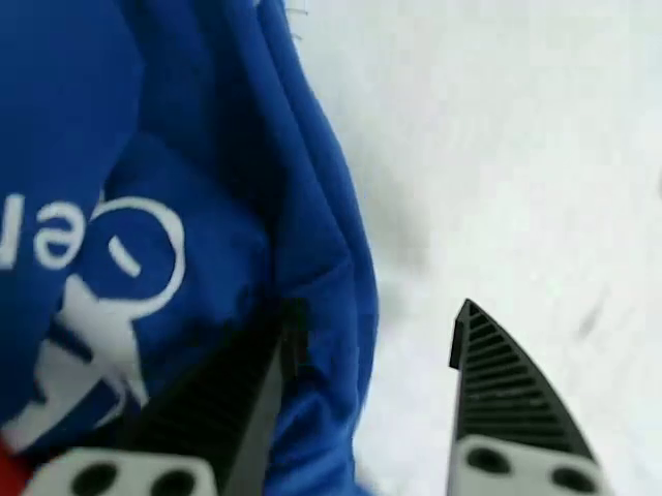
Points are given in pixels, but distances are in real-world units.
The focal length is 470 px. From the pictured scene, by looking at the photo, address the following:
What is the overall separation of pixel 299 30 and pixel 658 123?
9.8 centimetres

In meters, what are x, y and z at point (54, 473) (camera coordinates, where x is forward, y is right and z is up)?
(0.070, -0.041, -0.034)

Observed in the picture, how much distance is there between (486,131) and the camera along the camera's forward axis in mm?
125

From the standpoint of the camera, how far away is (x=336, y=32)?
12.1 centimetres

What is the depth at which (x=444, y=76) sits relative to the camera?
4.82 inches

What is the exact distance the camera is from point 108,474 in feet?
0.237

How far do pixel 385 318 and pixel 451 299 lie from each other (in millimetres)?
20

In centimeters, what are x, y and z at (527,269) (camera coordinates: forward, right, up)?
(13.1, 5.5, -0.6)

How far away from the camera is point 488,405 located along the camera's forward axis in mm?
89

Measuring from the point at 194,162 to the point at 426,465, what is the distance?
0.111m

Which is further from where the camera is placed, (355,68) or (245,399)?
(355,68)

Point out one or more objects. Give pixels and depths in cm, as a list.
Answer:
- rumpled blue shirt (155,155): 11.6 cm

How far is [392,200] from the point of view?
12.8 centimetres

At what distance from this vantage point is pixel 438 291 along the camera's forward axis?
13.2cm

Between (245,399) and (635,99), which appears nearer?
(245,399)

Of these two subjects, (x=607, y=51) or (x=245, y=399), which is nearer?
(x=245, y=399)

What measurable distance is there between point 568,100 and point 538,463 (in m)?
0.093

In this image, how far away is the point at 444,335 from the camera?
13.5 cm
